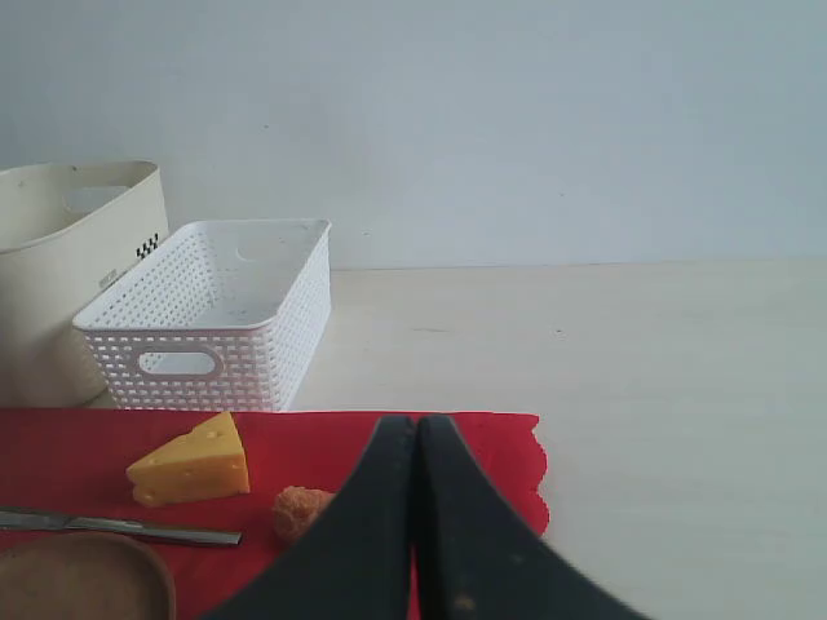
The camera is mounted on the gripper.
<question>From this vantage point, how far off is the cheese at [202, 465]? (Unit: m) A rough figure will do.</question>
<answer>0.39</answer>
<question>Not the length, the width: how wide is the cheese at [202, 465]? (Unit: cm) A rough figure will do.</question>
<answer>4</answer>
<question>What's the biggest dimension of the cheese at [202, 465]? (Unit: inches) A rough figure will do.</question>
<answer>3</answer>
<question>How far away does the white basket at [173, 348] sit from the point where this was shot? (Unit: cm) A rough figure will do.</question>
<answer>44</answer>
